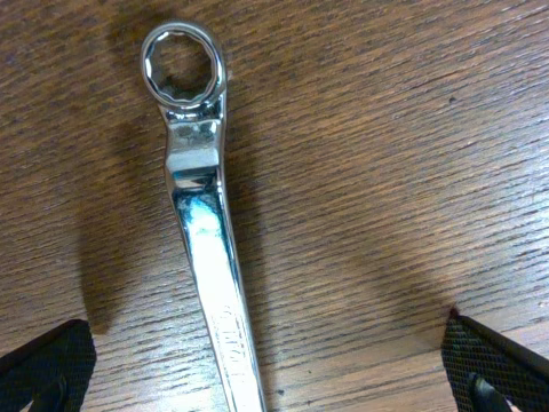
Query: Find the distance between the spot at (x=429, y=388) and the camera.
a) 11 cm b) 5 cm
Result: a
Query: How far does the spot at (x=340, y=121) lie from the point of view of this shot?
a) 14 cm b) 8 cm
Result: b
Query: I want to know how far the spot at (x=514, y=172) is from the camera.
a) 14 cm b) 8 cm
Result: b
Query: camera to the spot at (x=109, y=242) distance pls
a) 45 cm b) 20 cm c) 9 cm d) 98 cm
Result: c
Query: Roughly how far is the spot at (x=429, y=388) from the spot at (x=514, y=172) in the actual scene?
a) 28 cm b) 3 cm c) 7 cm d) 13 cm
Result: c
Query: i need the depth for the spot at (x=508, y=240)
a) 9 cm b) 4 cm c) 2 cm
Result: a
